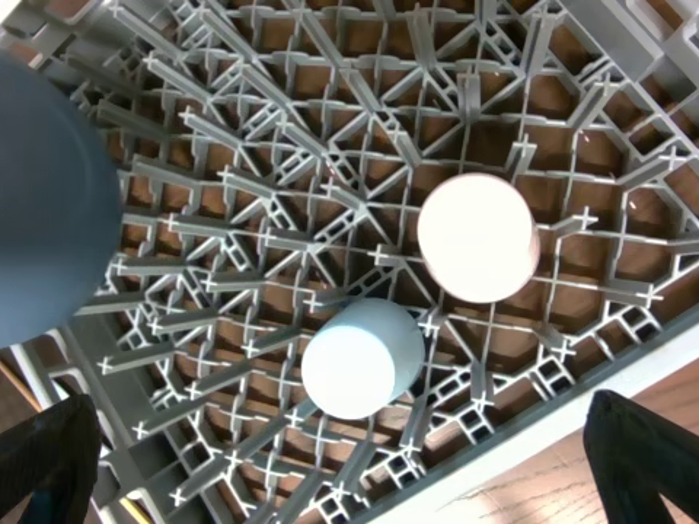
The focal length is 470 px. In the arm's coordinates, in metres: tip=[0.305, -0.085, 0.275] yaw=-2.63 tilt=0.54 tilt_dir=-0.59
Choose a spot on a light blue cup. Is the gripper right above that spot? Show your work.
Light blue cup: at (364, 354)
Where the gripper would land: (432, 333)
Error right in the image ≈ -0.037 m
Error up in the image ≈ -0.011 m
Image right, in the arm's axes = (cos(yaw), sin(yaw)) = (cos(-2.63), sin(-2.63)) = (-0.872, -0.490)
Image up, in the arm's axes = (-sin(yaw), cos(yaw)) = (0.490, -0.872)
Move = error right * image right + error up * image up = -0.037 * (-0.872, -0.490) + (-0.011) * (0.490, -0.872) = (0.027, 0.028) m
Target = tip + move = (0.305, -0.085) + (0.027, 0.028) = (0.332, -0.057) m
Length of the move = sqrt(0.027^2 + 0.028^2) = 0.039 m
Lined up (within 0.02 m)? 0.039 >= 0.02, so no
